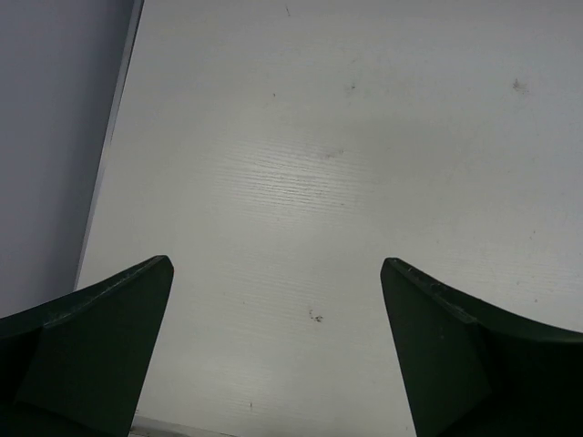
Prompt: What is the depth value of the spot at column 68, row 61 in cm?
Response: 40.6

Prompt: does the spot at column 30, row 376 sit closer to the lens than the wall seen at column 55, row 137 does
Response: yes

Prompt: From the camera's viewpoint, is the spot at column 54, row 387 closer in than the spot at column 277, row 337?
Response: yes

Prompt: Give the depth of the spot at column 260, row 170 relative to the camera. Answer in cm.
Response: 41.9

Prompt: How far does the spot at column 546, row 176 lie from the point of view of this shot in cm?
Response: 39.3

